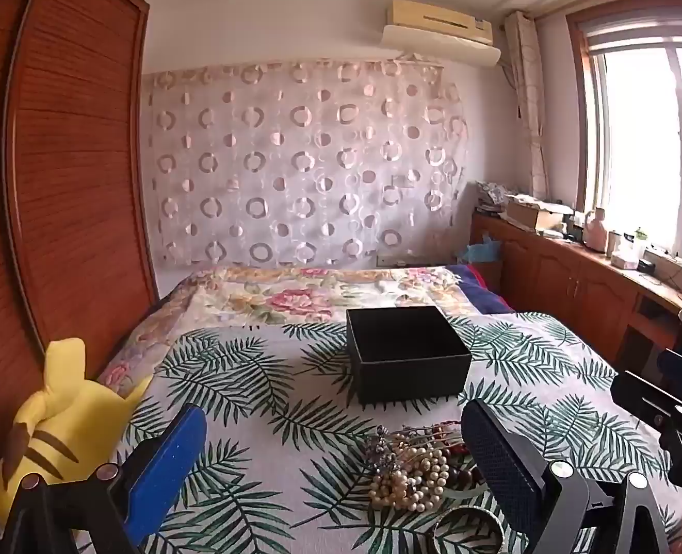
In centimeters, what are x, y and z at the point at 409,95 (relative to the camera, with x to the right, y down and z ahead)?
(48.6, -130.8, 195.8)

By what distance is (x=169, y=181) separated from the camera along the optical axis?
1946 millimetres

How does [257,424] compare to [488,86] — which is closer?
[257,424]

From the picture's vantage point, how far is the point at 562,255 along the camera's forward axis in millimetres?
1388

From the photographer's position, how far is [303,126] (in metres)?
1.970

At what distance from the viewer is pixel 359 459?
257 mm

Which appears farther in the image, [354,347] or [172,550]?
[354,347]

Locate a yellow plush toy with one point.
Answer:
[61,427]

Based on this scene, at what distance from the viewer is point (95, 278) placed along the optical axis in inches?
32.45

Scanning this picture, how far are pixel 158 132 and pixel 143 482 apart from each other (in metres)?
2.410

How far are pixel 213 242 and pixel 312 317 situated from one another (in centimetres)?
134.5

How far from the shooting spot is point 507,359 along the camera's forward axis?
1.316ft

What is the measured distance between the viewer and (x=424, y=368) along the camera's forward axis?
31.6 cm

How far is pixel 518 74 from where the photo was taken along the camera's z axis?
5.628 ft

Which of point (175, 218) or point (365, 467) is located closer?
point (365, 467)

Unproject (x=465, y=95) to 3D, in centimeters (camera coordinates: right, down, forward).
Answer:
(93.6, -140.7, 199.9)

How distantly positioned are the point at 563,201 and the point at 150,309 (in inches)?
98.54

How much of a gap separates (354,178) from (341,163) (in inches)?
5.34
